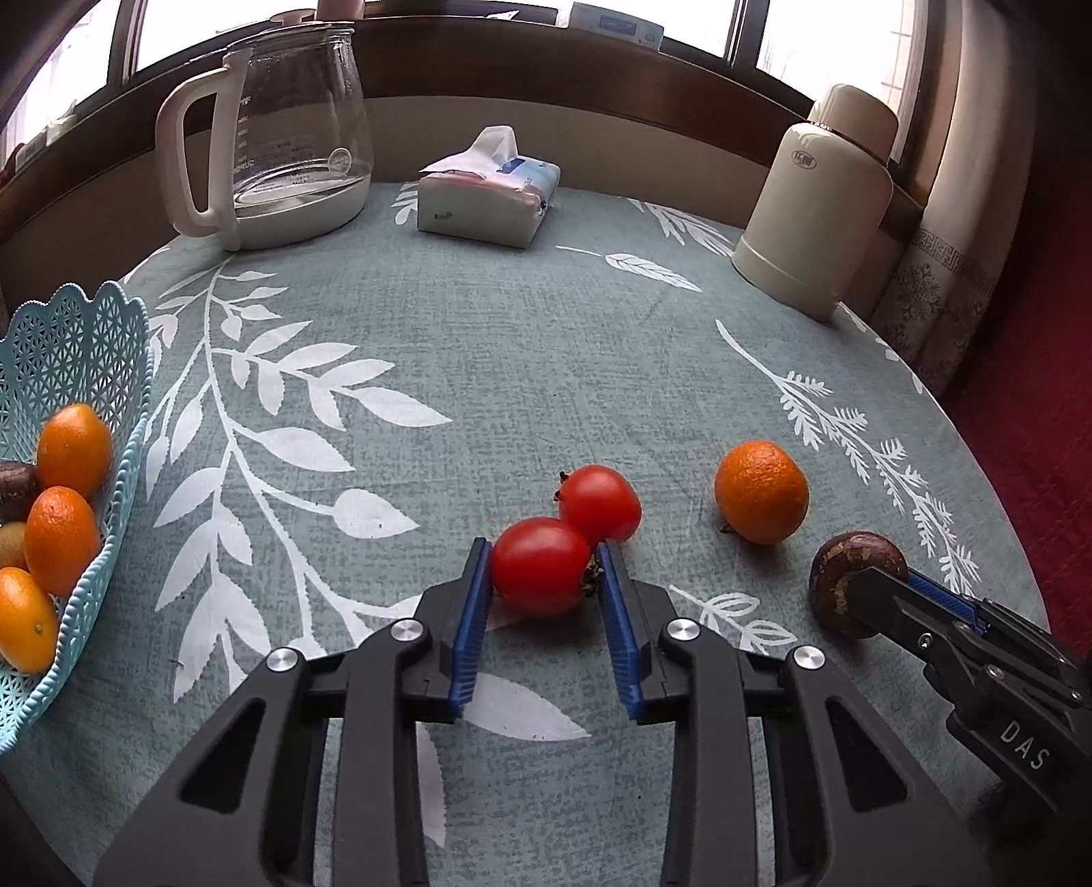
**Question:** If you removed whichever of the tomato located at (540, 559) or the kettle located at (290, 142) is further left in the image, which would remain?
**Answer:** the tomato

**Question:** In this frame rotated by 180 degrees, is the kettle to the left or right of the tomato located at (540, 559)?
**Answer:** right

**Question:** If the tomato located at (540, 559) were picked up and set down right beside the kettle, would it have moved mostly away from the camera or toward the camera?
**Answer:** away from the camera

**Question:** Using the usual image convention with the origin at the top-left corner, which has a greater row index: the kettle or the tomato located at (540, 559)?
**Answer:** the tomato

